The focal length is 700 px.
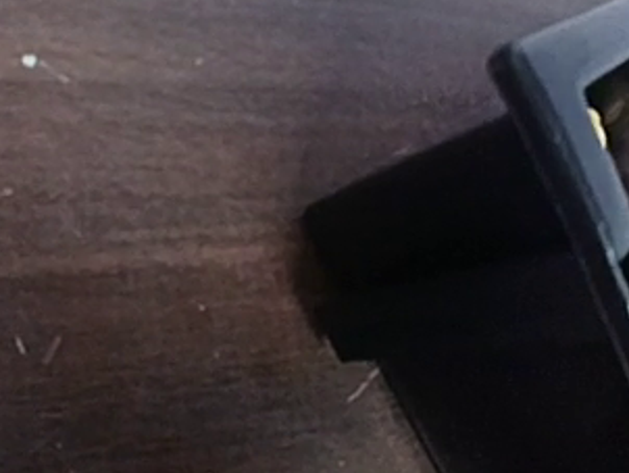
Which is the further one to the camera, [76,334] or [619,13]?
[76,334]

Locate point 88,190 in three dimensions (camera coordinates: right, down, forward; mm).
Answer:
(-44, -9, 132)

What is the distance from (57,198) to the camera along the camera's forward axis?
0.422 ft

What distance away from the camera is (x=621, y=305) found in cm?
8.7

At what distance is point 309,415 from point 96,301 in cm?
5.1

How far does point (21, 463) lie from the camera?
11.5cm

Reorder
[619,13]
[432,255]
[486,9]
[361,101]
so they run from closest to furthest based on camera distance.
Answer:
[619,13]
[432,255]
[361,101]
[486,9]

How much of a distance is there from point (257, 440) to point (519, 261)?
6.7 centimetres

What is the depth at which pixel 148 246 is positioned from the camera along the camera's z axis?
0.136m

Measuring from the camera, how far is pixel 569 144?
0.085m

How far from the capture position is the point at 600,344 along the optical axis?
99mm

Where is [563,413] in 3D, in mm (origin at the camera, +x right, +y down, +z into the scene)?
(43, 31, 114)

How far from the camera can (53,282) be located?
12.5cm

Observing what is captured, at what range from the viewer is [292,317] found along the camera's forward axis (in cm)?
15.0

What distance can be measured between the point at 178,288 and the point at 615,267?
0.278ft

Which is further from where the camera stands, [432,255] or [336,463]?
[336,463]

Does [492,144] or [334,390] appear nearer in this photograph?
[492,144]

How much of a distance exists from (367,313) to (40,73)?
0.082 meters

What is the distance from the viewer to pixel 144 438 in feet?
0.421

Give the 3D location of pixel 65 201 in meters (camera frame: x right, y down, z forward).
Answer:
(-0.048, -0.007, 0.129)

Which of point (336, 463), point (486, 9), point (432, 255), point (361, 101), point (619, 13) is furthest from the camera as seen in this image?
point (486, 9)

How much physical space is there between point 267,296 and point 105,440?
0.046 m

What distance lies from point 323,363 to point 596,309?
0.229ft
